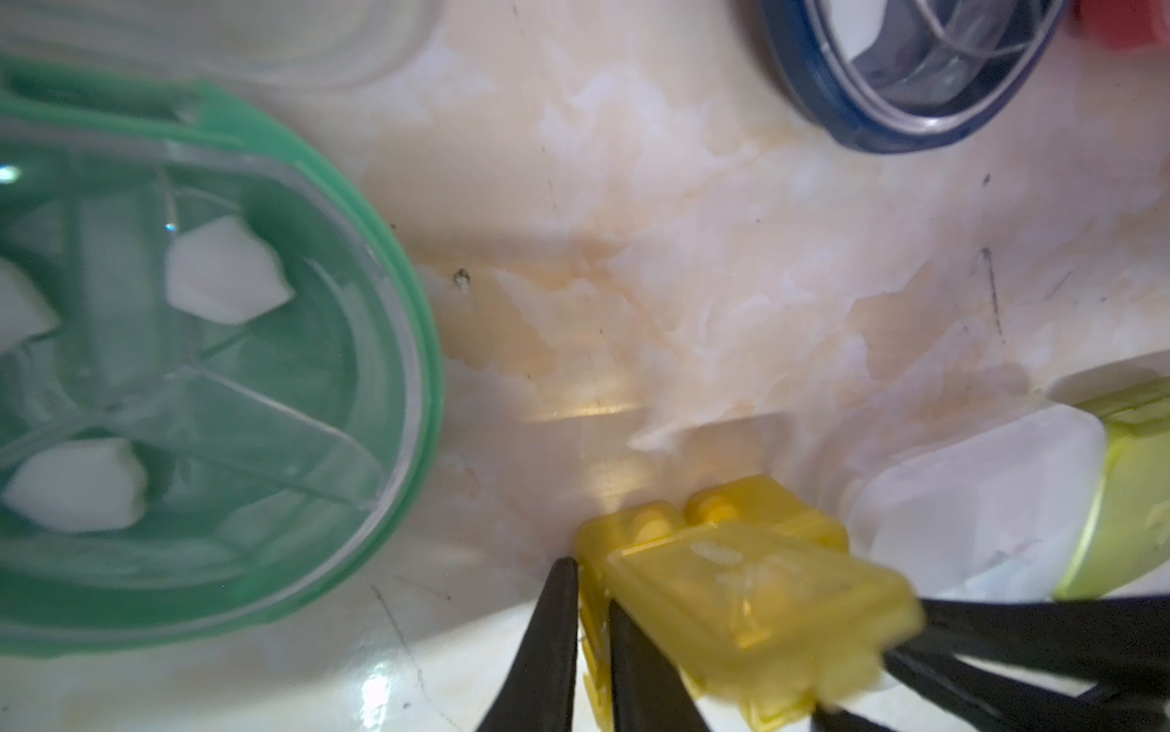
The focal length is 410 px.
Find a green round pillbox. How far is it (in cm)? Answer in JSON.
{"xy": [190, 354], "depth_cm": 5.8}
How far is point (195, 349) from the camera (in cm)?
5.8
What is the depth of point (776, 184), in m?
0.09
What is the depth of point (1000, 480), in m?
0.12
